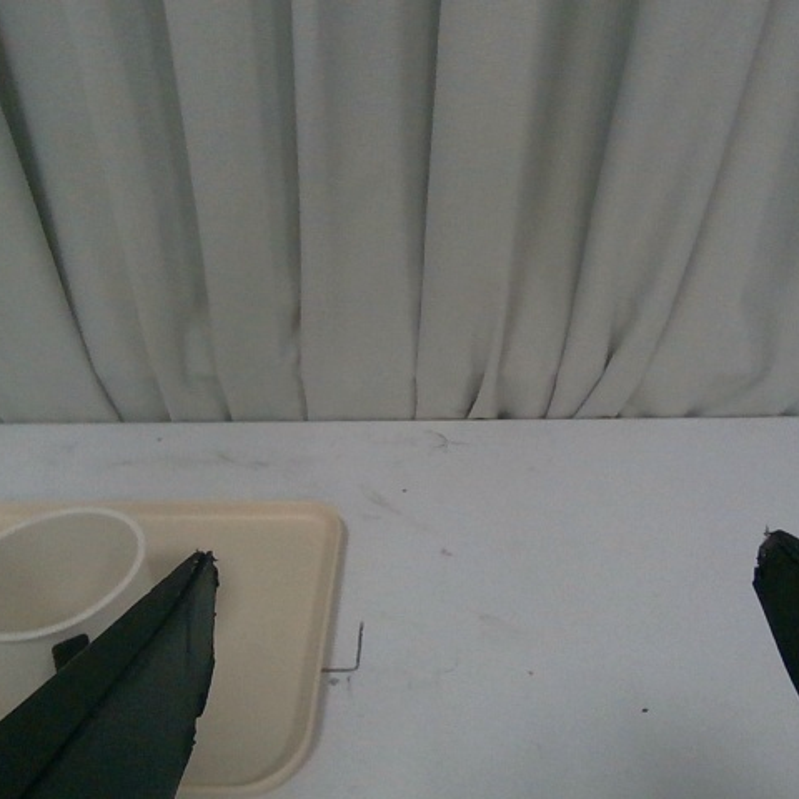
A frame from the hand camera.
the plate at 270,666 distance along gripper axis ... 18.4 centimeters
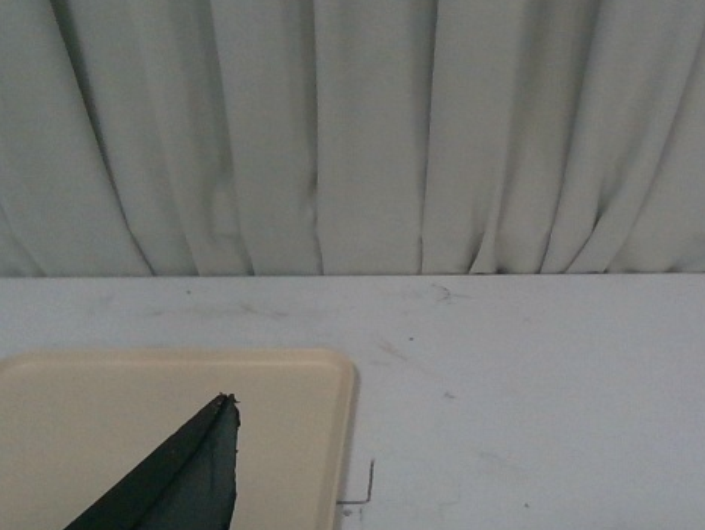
the plate at 79,423 distance along gripper axis ... 25.1 centimeters
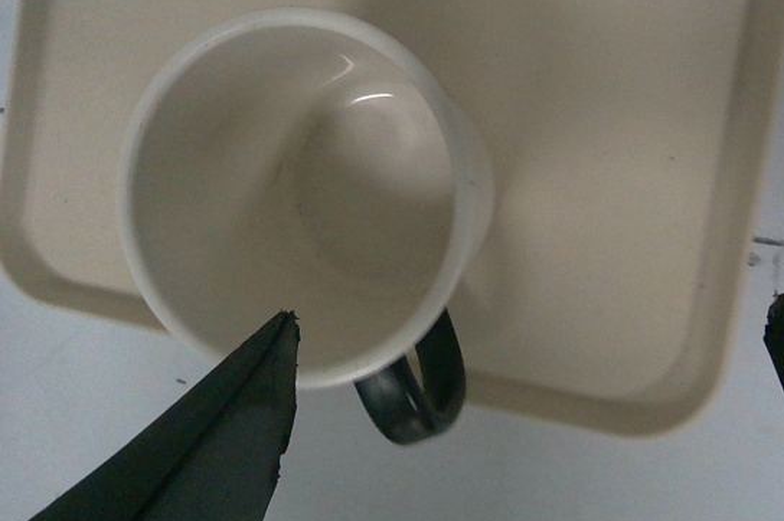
the empty mug at 310,196 distance along gripper axis ... 12.3 centimeters
